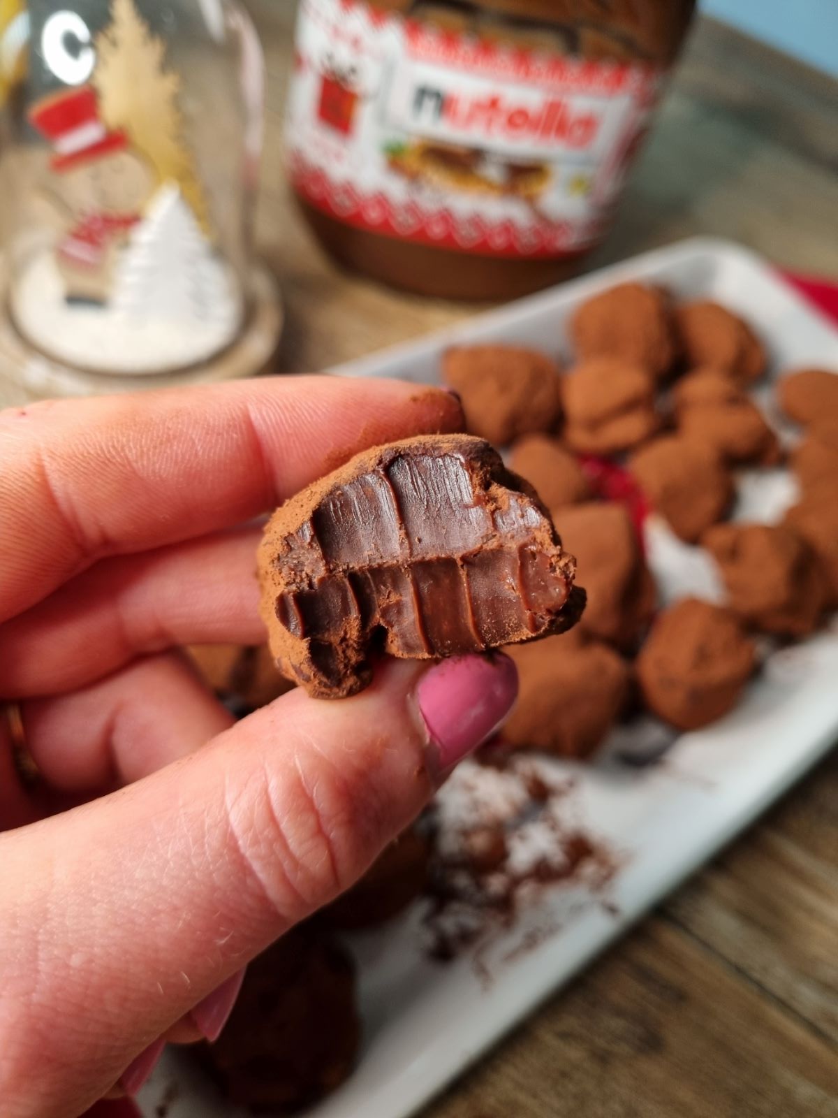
Measured in 3D, the distance from the snowman figurine at 89,190 to the red snowman hat at 75,128 is 0.7 inches.
Measured point to point, the white miniature christmas tree at 171,268 and point 387,142 are 2.3 inches apart.
Point 387,142 is at a depth of 14.0 inches.
The camera's distance to the white miniature christmas tree at 171,268 comes out to 13.7 inches.
distance from point 785,251 to point 714,693 is roughly 8.2 inches
By my estimate, the snowman figurine at 89,190 is 14.2 inches from the camera.
In this image, the depth of the red snowman hat at 75,128 is roughly 13.6 inches.
